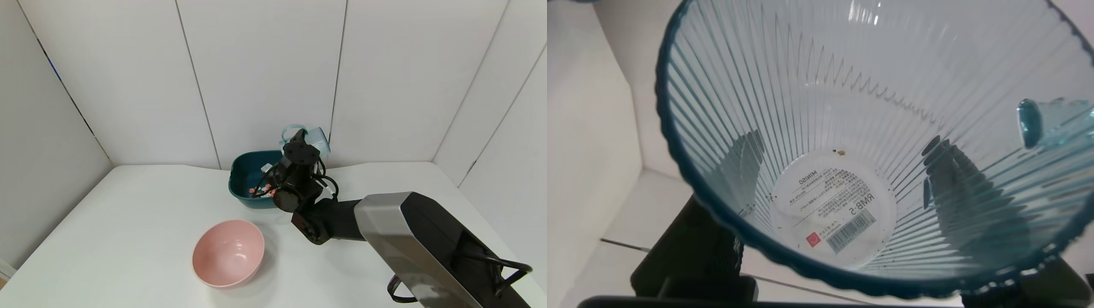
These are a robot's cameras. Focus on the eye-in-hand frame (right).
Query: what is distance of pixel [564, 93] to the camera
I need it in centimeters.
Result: About 24.9 centimeters.
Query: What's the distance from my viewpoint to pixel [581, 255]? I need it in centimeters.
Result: About 43.8 centimeters.
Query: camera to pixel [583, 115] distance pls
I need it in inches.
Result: About 11.5 inches.
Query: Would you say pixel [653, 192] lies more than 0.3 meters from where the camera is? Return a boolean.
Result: True
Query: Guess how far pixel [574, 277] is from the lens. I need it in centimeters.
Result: About 43.7 centimeters.
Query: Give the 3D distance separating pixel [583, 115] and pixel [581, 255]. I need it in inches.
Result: About 11.0 inches.
